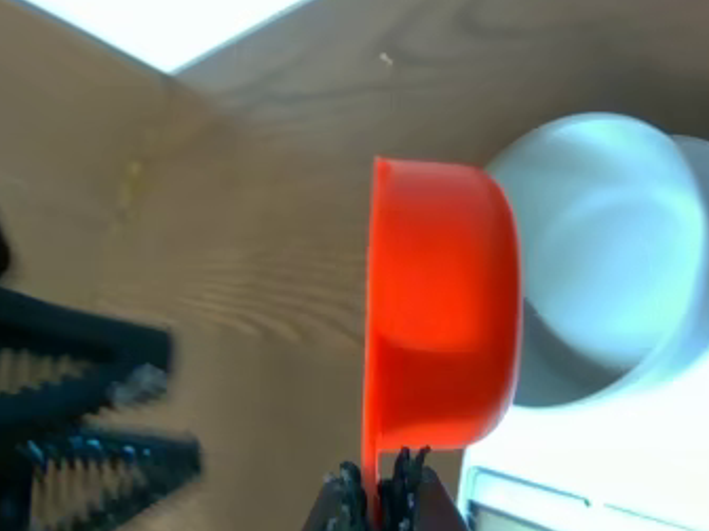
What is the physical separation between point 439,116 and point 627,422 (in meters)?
0.275

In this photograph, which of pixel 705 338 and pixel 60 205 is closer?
pixel 705 338

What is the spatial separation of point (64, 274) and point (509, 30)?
68.5 cm

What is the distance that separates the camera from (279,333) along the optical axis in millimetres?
548

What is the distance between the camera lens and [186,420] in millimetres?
620

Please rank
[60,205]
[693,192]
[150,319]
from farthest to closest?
[60,205] > [150,319] > [693,192]

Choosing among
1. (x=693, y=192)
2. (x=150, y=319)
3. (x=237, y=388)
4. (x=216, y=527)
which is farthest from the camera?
(x=150, y=319)

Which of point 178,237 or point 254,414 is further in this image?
point 178,237

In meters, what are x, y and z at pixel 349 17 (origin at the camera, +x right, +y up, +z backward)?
(-0.004, 0.225, -0.628)

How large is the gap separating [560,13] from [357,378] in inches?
10.40

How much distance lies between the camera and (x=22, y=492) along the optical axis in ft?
0.588

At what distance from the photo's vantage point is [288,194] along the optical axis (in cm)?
61.0

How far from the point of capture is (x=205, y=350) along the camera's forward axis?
63.3 cm

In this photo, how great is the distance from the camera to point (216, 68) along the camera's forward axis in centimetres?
84.5

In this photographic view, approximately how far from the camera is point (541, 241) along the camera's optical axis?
1.041ft

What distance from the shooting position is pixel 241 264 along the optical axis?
2.084 feet

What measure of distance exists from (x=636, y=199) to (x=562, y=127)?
0.149 feet

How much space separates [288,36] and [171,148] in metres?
0.243

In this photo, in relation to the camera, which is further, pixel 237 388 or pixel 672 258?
pixel 237 388

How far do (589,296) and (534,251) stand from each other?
35 millimetres

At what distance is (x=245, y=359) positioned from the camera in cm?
57.5

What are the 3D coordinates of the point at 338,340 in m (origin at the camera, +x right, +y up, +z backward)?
(-0.011, -0.053, -0.486)

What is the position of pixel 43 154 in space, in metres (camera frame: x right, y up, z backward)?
(-0.405, 0.144, -0.897)
